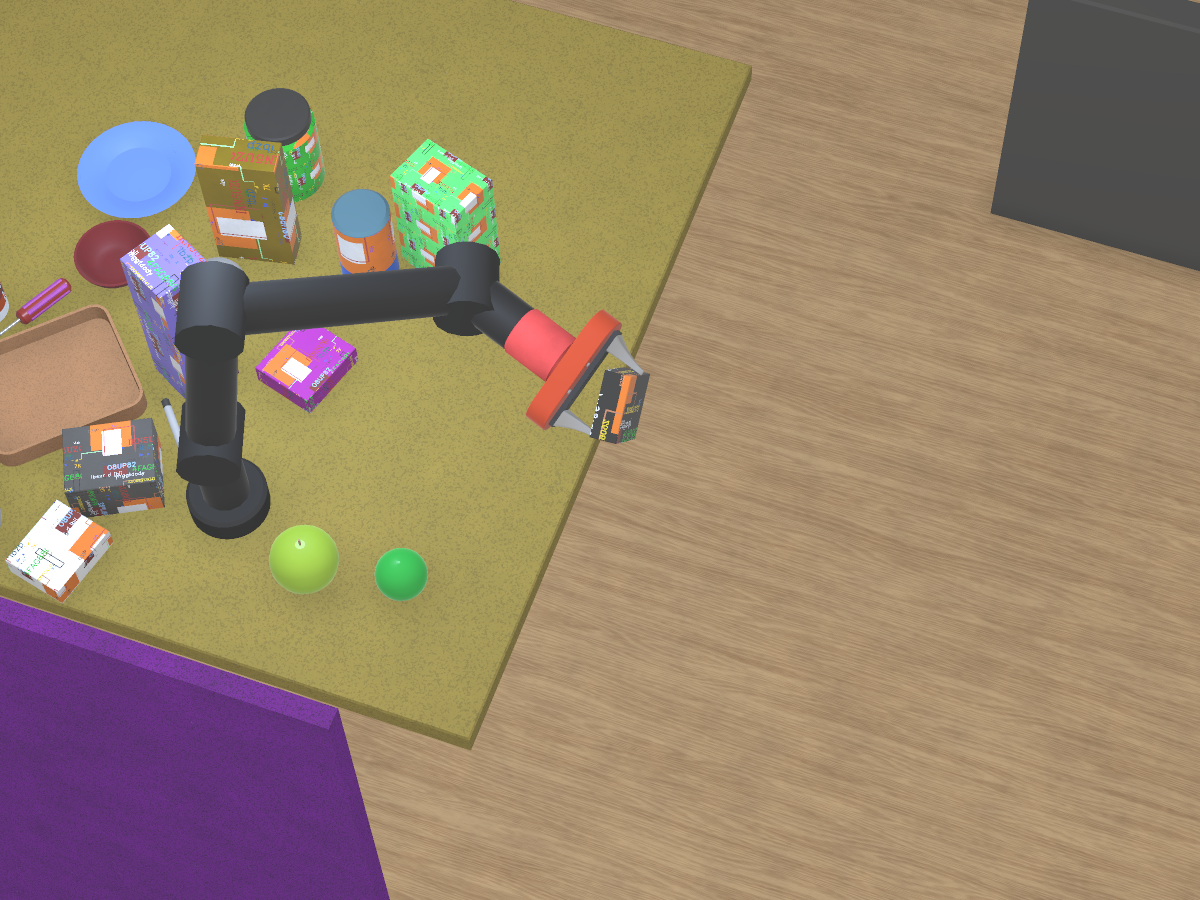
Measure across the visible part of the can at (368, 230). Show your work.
Physical span ≈ 6.4 cm
Edges: (335, 236), (392, 226)
Apparent span = √((392 − 335)² + (236 − 226)²) = 58 px
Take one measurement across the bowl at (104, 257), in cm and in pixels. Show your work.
Physical span ≈ 8.1 cm
Edges: (93, 283), (122, 220)
Apparent span = √((122 − 93)² + (283 − 220)²) = 69 px
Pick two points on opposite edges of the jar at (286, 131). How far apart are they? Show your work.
Physical span ≈ 12.7 cm
Edges: (258, 95), (322, 179)
Apparent span = √((322 − 258)² + (179 − 95)²) = 106 px
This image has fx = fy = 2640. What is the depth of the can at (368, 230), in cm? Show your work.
Distance = focal length × physical span / apparent span = 2640 × 6.4 / 58 = 291.3 cm
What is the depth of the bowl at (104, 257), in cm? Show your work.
Distance = focal length × physical span / apparent span = 2640 × 8.1 / 69 = 309.9 cm
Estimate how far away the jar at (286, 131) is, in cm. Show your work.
Distance = focal length × physical span / apparent span = 2640 × 12.7 / 106 = 316.3 cm
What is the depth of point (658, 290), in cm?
301.8
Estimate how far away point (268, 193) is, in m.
2.922
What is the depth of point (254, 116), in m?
2.995
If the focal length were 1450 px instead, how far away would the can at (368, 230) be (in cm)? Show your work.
Distance = focal length × physical span / apparent span = 1450 × 6.4 / 58 = 160.0 cm
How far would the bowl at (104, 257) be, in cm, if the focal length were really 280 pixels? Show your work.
Distance = focal length × physical span / apparent span = 280 × 8.1 / 69 = 32.9 cm
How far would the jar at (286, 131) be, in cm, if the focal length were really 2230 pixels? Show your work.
Distance = focal length × physical span / apparent span = 2230 × 12.7 / 106 = 267.2 cm
